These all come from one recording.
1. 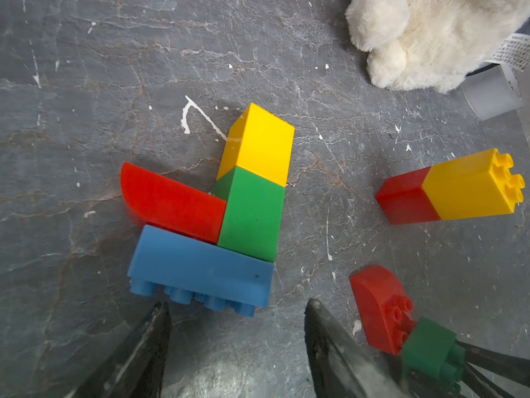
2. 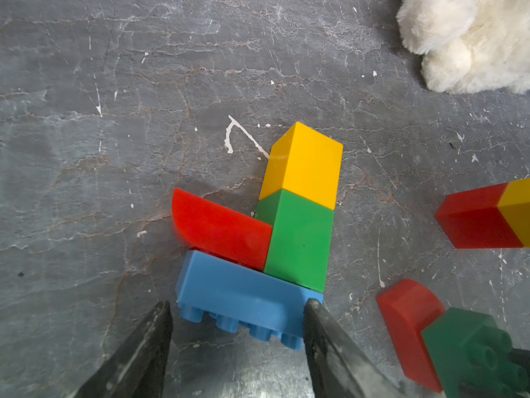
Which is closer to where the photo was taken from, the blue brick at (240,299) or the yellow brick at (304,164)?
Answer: The blue brick
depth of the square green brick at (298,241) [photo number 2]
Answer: 10.7 cm
